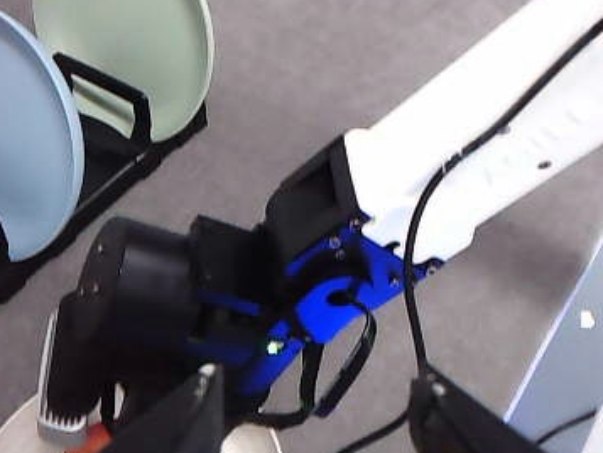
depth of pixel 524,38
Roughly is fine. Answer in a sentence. It's 31 cm away.
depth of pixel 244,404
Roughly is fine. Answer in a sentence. It's 40 cm away.
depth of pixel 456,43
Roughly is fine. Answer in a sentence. It's 86 cm away.
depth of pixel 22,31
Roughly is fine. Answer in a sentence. It's 54 cm away.
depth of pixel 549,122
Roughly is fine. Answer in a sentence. It's 32 cm away.
